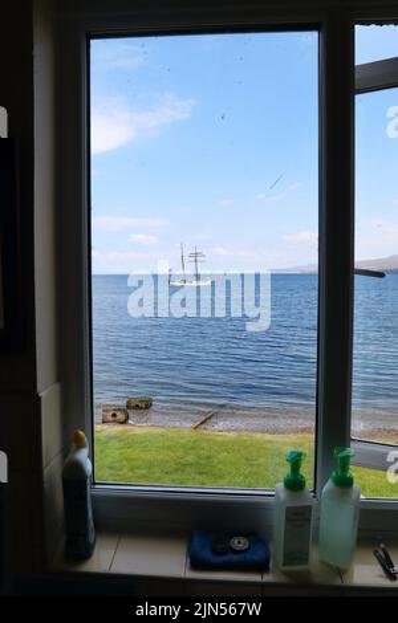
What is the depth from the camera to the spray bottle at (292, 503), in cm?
105.9
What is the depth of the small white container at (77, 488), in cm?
107.2
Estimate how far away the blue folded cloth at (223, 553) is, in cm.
107.7
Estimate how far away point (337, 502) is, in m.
1.067
